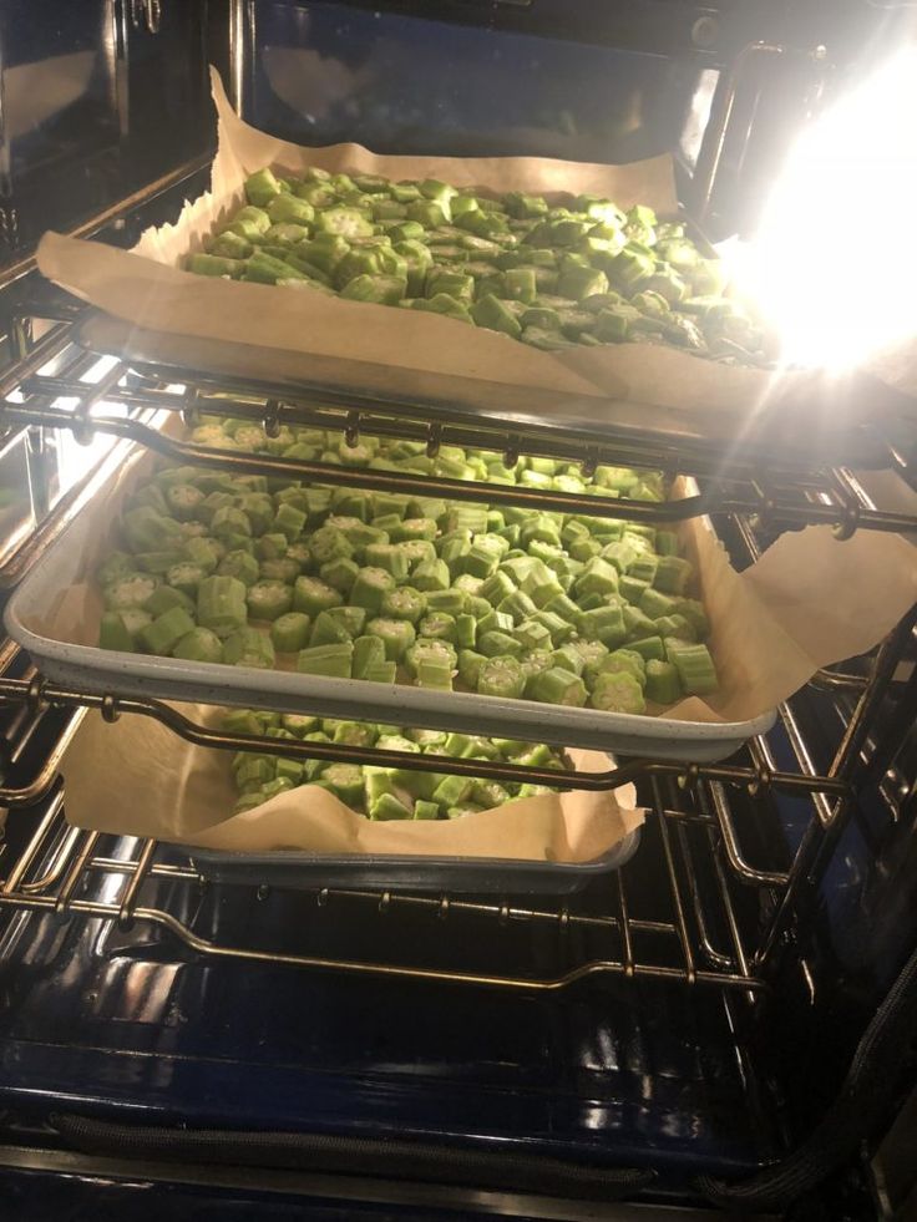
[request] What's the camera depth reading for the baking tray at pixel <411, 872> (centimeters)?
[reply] 94.7
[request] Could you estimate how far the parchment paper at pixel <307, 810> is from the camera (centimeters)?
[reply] 92.5
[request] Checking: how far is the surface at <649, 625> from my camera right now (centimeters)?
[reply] 98.2
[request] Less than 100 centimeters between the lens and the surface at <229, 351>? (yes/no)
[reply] Yes
